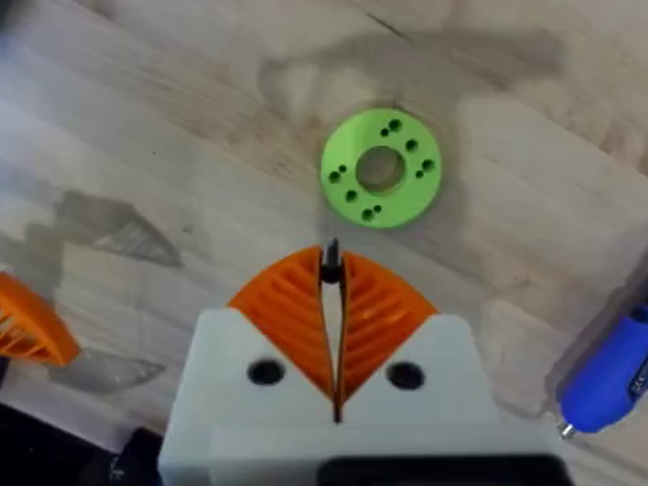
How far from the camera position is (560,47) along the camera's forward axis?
0.343 m

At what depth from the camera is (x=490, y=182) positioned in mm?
378

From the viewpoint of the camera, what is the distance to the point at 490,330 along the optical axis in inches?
16.67

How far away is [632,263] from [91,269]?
1.459ft

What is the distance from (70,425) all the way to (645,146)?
552 millimetres

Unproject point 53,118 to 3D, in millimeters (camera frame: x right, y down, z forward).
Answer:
(-205, -95, 371)

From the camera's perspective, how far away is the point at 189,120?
1.208 ft

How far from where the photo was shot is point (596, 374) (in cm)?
40.0

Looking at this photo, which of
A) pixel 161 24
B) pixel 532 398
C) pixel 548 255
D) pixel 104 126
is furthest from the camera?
pixel 532 398

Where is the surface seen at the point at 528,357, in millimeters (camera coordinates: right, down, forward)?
(178, 99, 431)

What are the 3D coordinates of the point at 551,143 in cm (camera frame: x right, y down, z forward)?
(16.9, -7.4, 36.6)

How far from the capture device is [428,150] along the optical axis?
35.1 cm

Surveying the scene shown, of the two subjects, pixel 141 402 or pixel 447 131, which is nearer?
pixel 447 131

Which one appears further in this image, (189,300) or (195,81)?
(189,300)

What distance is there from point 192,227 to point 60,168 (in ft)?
0.366

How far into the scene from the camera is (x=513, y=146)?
1.207 ft

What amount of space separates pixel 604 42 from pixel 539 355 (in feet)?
0.832

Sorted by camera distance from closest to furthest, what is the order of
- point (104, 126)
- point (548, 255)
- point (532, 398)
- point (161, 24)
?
point (161, 24) → point (104, 126) → point (548, 255) → point (532, 398)

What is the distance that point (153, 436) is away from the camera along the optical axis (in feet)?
1.529

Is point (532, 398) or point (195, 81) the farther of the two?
point (532, 398)

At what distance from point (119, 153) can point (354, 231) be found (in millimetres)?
192

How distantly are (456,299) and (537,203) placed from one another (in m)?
0.100

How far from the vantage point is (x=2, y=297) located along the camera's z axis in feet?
0.802
